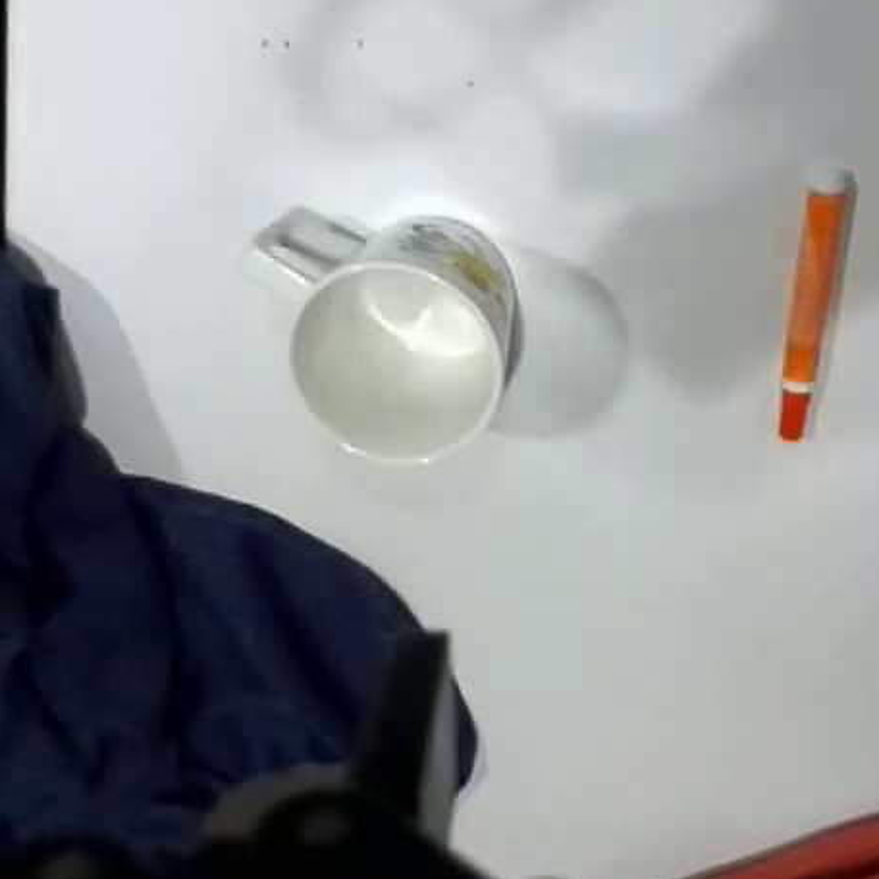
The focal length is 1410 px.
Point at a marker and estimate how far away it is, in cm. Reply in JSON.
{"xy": [829, 180], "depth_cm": 62.1}
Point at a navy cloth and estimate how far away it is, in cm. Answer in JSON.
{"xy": [6, 642], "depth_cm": 69.0}
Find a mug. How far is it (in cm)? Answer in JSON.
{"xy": [401, 349], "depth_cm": 67.5}
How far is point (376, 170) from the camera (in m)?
0.65
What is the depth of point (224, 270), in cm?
68.1
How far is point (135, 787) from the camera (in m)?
0.79
